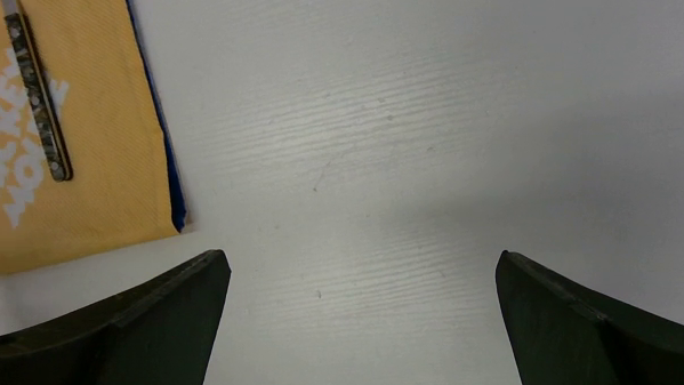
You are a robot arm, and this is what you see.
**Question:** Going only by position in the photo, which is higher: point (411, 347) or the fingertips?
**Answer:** the fingertips

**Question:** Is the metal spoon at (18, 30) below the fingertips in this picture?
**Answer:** no

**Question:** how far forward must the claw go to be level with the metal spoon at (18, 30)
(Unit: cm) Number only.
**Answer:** 19.8

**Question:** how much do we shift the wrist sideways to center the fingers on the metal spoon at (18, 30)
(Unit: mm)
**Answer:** left 231

